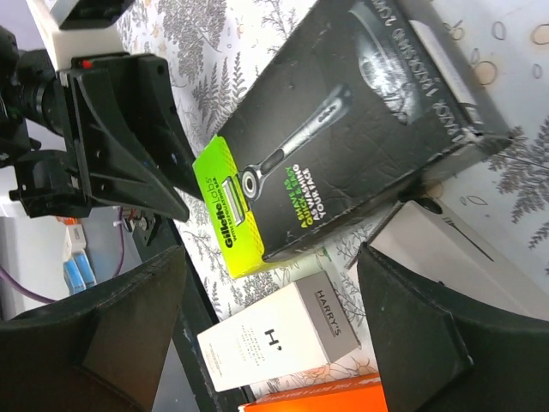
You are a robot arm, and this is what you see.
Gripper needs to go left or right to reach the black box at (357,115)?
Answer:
Right.
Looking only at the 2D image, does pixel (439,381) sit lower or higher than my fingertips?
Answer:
Lower.
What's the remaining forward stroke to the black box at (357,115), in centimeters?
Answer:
4.8 cm.
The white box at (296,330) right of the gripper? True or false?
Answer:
True.
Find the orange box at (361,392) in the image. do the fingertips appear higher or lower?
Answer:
Higher.
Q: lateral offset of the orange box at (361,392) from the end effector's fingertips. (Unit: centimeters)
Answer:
Right by 5.4 cm.
